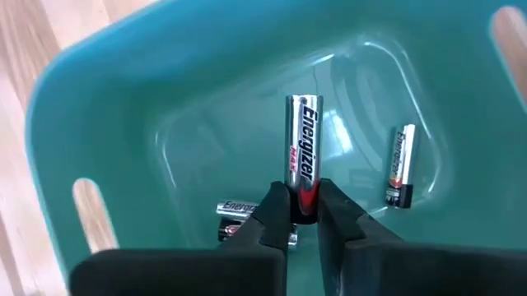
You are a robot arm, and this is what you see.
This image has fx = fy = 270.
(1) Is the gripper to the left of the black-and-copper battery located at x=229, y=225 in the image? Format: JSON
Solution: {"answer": false}
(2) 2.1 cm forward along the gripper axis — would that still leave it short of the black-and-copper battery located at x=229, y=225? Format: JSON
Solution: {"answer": true}
